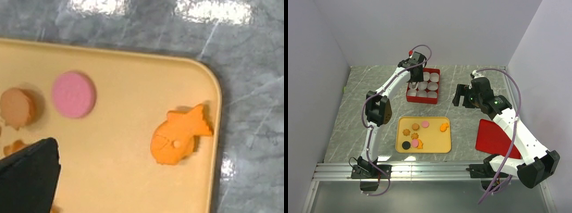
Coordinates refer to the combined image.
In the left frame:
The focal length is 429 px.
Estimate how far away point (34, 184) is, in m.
0.128
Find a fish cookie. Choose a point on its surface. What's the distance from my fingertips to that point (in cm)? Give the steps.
Where the fingertips would meet: pixel (177, 150), depth ≈ 14.9 cm
Fish cookie: pixel (180, 135), depth ≈ 36.2 cm
Ahead = object depth - fingertip depth = 36.2 - 14.9 = 21.3 cm
Right of the fingertips ≈ -0.6 cm
Down from the fingertips ≈ 1.3 cm
Distance = sqrt(ahead^2 + right^2 + down^2) = sqrt(21.3^2 + (-0.6)^2 + 1.3^2) = 21.3 cm
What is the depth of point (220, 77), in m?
0.366
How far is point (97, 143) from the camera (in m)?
0.405
